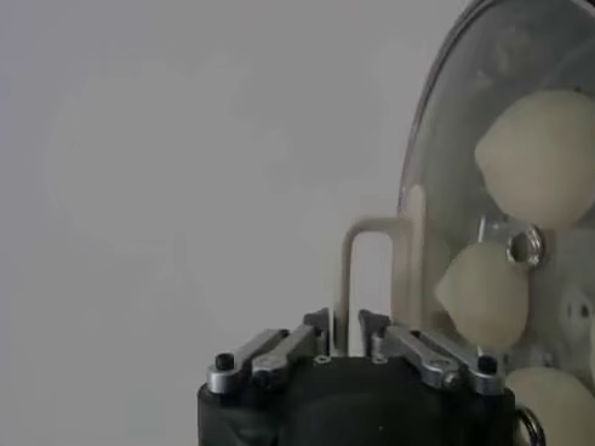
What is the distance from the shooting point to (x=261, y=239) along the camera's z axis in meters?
0.54

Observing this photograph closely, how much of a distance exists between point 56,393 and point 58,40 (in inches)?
18.84

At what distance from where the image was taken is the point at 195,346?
0.52m

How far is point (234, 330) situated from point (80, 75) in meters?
0.41

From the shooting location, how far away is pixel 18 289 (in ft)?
1.79

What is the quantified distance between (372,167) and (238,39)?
10.46 inches

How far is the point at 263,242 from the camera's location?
540 mm

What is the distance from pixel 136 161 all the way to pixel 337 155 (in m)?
0.28

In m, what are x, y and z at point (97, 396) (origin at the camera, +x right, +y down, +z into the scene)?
(-0.257, 0.224, 0.527)

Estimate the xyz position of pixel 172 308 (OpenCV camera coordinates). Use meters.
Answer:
(-0.163, 0.112, 0.533)

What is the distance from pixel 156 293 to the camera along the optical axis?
0.54 meters

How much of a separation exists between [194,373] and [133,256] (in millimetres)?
174

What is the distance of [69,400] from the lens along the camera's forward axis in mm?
528

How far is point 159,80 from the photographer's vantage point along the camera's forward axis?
0.57 metres

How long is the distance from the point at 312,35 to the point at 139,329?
1.550 feet

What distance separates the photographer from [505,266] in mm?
267

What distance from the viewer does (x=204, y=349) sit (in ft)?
1.71

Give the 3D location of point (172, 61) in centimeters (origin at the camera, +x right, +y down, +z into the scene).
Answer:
(-17.4, -22.7, 57.1)
